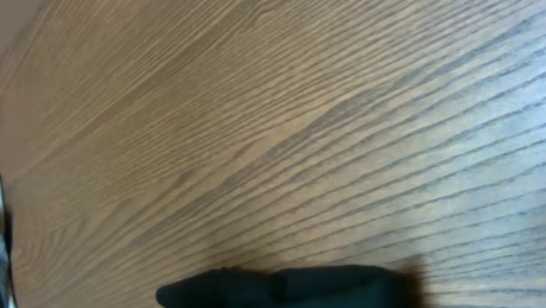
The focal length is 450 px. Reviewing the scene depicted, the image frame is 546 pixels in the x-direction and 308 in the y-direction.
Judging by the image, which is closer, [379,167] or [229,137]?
[379,167]

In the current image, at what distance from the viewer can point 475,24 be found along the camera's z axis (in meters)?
0.241

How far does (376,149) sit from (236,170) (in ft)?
0.387

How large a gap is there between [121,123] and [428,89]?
29.9 centimetres

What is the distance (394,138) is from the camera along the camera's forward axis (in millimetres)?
270

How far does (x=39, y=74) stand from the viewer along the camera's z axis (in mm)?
544

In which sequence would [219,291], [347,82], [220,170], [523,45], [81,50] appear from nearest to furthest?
[523,45] → [347,82] → [219,291] → [220,170] → [81,50]

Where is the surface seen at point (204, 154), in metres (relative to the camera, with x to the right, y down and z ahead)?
(-0.057, 0.000, 0.372)

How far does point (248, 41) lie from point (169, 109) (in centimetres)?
10.4

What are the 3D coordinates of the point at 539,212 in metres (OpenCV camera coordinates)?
(0.133, 0.029, 0.225)

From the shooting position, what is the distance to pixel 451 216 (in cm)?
25.1

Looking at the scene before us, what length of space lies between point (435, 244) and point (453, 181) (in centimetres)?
3.8

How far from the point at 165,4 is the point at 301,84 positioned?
0.163 m

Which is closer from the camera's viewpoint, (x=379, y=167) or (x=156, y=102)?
(x=379, y=167)

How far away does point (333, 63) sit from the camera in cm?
29.5

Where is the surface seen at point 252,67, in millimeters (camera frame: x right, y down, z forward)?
(-15, -63, 336)

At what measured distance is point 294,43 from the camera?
0.313 m

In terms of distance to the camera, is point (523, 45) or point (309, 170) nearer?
point (523, 45)

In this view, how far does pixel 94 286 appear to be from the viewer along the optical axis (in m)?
0.490

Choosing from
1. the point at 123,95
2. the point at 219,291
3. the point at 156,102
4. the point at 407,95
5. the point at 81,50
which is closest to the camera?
the point at 407,95

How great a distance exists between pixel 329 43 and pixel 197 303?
8.58 inches

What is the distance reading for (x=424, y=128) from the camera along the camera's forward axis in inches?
10.22

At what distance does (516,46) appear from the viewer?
9.06 inches
